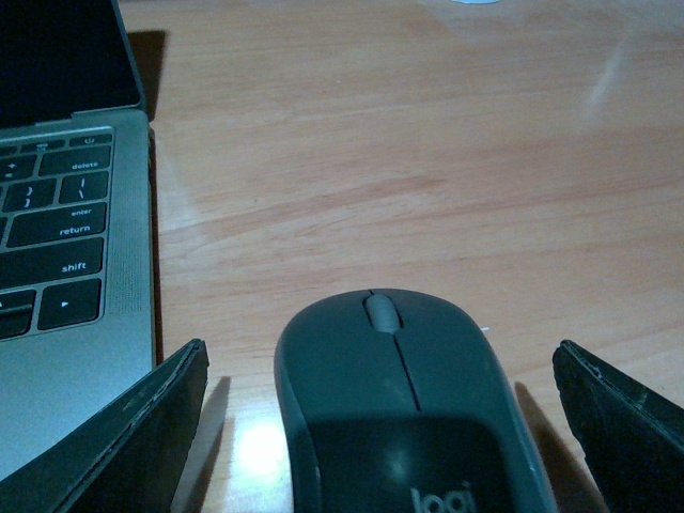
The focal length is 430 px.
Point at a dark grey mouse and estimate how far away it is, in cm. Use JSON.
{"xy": [401, 412], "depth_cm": 8.7}
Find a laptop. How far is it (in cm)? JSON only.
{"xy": [52, 266], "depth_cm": 14.4}
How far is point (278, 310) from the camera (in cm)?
15.3
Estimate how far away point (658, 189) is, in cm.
21.1
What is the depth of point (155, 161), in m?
0.21
